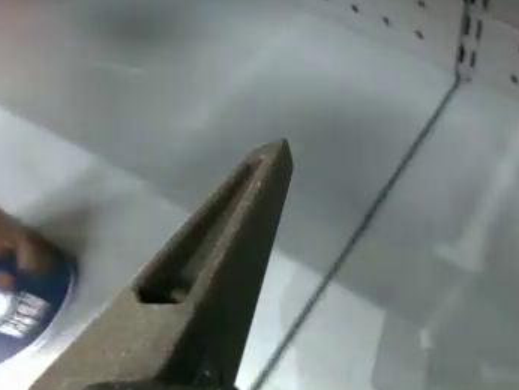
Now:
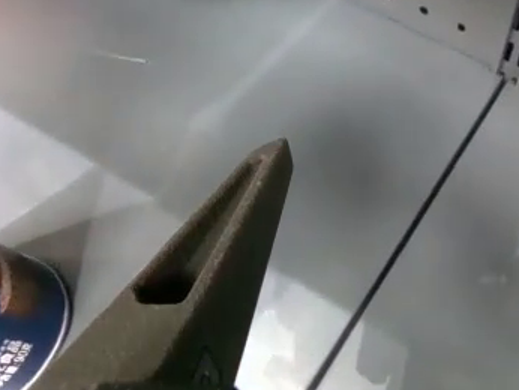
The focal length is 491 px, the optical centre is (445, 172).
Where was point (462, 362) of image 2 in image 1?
[421, 315]
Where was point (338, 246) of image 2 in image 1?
[311, 222]
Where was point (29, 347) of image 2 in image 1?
[41, 302]
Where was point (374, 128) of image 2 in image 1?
[343, 122]
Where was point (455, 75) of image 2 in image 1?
[415, 77]
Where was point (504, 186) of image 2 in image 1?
[458, 168]
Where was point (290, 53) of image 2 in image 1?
[269, 61]
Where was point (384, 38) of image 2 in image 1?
[353, 47]
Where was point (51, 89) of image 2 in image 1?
[55, 97]
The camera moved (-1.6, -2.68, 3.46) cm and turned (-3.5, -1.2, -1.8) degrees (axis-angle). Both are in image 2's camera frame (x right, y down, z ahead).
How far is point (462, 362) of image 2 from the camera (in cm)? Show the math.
In image 1: (421, 315)
Lens distortion: small
Corrected for the turn = (421, 315) rotated by (3.5, 1.2, 1.8) degrees = (428, 282)
Disparity in y = 282 - 362 = -80 px
Pixels from centre = 282 - 172 = 110 px
Depth = (focal length * move down - pixels from centre * move ahead) / disparity = (491 * (-2.68) - 110 * 3.46) / (-80) = (-1315.88 - 380.6) / (-80) = -1696.48 / (-80) = 21.2 cm
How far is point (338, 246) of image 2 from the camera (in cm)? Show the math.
In image 1: (311, 222)
Lens distortion: small
Corrected for the turn = (311, 222) rotated by (3.5, 1.2, 1.8) degrees = (321, 188)
Disparity in y = 188 - 246 = -58 px
Pixels from centre = 188 - 172 = 16 px
Depth = (focal length * move down - pixels from centre * move ahead) / disparity = (491 * (-2.68) - 16 * 3.46) / (-58) = (-1315.88 - 55.36) / (-58) = -1371.24 / (-58) = 23.6 cm
